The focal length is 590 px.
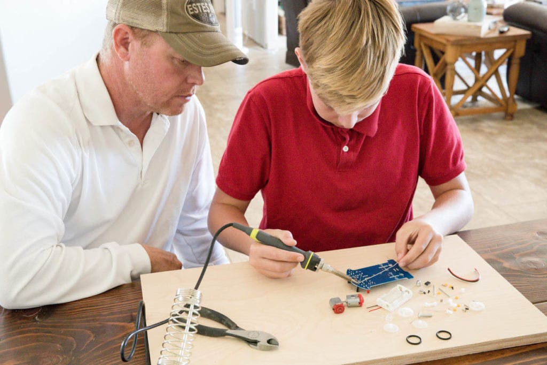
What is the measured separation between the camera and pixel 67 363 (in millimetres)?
983

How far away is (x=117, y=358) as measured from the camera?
0.99m

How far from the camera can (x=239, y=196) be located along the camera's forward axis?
1.49 metres

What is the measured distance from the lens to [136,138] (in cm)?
146

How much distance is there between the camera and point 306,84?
1.50 meters

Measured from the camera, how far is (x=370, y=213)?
60.9 inches

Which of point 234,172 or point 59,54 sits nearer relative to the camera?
point 234,172

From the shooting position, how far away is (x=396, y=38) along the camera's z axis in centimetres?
120

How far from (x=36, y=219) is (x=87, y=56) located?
1.80 metres

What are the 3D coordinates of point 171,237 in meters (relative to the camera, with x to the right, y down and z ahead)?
(-0.29, 0.16, 1.66)

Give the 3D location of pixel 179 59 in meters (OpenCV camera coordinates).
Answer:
(-0.22, -0.28, 1.35)

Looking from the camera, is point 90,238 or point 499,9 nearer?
point 90,238

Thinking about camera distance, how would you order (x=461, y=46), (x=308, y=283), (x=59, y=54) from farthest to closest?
1. (x=461, y=46)
2. (x=59, y=54)
3. (x=308, y=283)

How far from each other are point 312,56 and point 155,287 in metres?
0.56

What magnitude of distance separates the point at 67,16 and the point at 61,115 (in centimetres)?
145

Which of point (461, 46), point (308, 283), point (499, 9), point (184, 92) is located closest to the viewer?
point (308, 283)

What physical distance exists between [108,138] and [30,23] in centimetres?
124

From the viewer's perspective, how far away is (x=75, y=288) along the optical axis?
3.83 feet

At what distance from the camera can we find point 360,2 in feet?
3.92

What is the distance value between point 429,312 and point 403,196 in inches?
20.4

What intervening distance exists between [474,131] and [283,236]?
339 centimetres

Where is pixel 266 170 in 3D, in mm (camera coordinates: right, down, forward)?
(-17, -29, 1521)

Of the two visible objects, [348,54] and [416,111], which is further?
[416,111]
